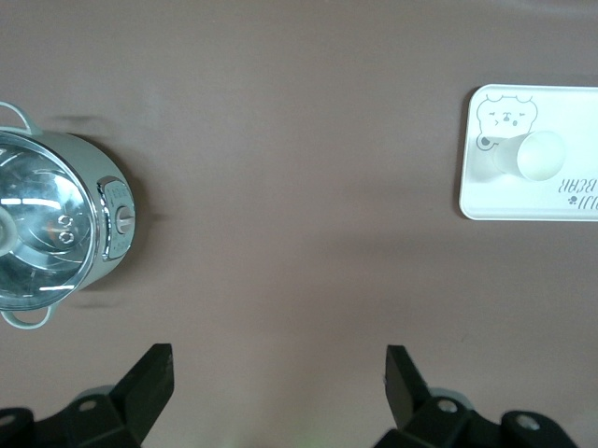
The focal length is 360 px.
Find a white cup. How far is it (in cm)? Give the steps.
Location: (533, 156)
Endpoints: (530, 133), (530, 179)
Size in the image = 179 - 133 = 46 px
Real size ~ 6.9 cm
Distance = focal length * real size / size in the image = 360 * 6.9 / 46 = 54.0 cm
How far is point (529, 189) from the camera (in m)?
0.622
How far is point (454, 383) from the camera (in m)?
0.693
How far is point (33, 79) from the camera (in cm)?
55.9
